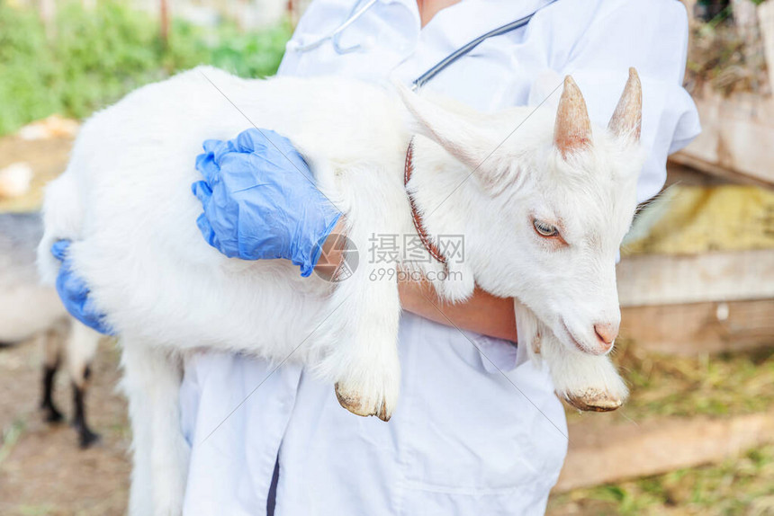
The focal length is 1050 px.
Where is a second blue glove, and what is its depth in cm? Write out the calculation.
Pixel: (262, 200)
Opposite edges: (204, 146), (319, 253)
Span in the image = √((319 − 204)² + (253 − 146)²) = 157 px
Actual span ≈ 13.0 cm
Depth = focal length × actual span / span in the image = 1050 × 13.0 / 157 = 86.9 cm
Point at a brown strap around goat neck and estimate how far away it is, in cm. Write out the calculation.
Pixel: (416, 213)
Opposite edges: (409, 142), (444, 264)
Span in the image = √((444 − 409)² + (264 − 142)²) = 127 px
Actual span ≈ 10.5 cm
Depth = focal length × actual span / span in the image = 1050 × 10.5 / 127 = 86.8 cm
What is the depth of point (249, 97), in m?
0.945
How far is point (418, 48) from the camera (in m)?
0.970
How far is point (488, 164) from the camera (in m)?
0.812
